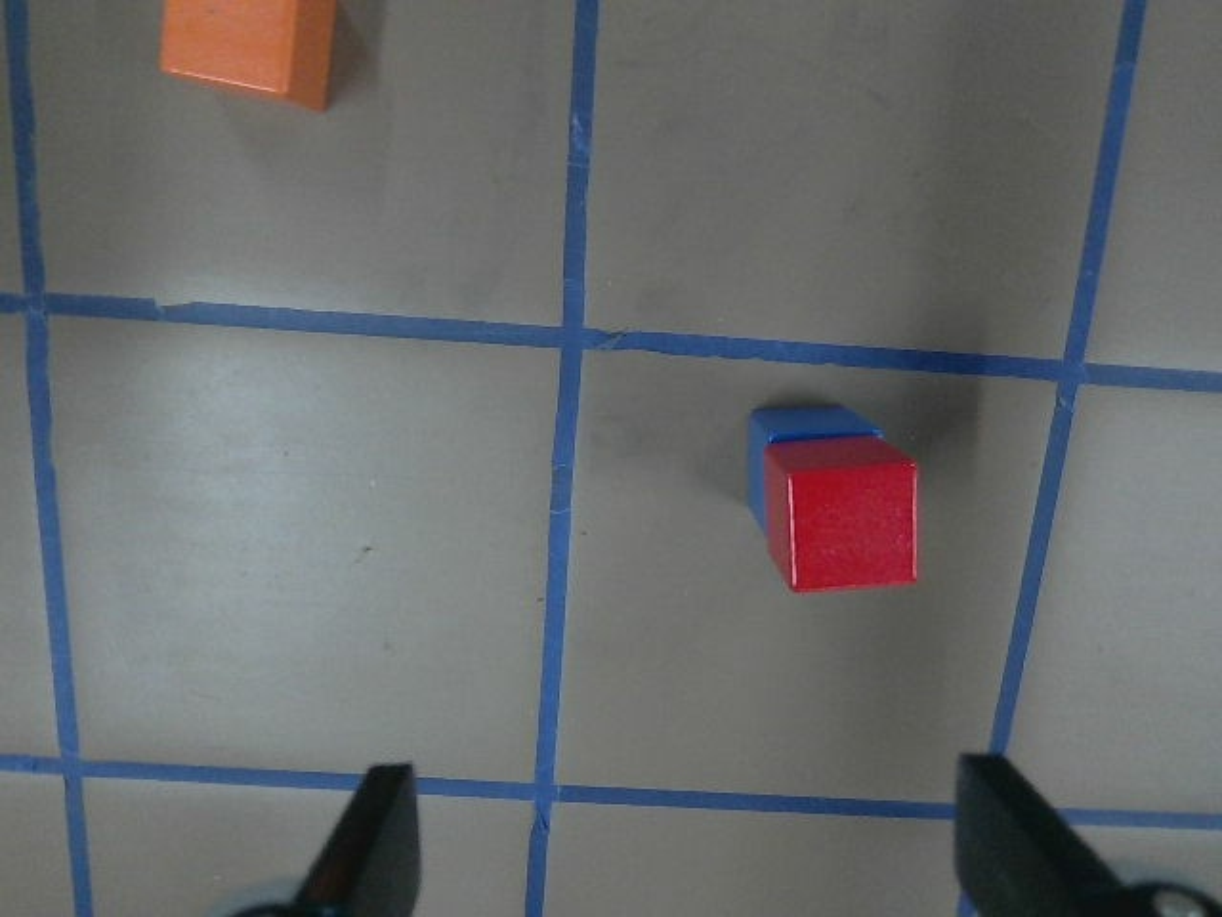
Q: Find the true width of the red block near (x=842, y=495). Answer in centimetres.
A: About 5.7 cm.
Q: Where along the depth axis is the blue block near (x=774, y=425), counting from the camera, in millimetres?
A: About 392 mm.
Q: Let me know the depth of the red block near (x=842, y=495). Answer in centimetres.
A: About 33.5 cm.
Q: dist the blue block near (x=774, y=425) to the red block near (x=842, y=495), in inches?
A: About 2.6 in.
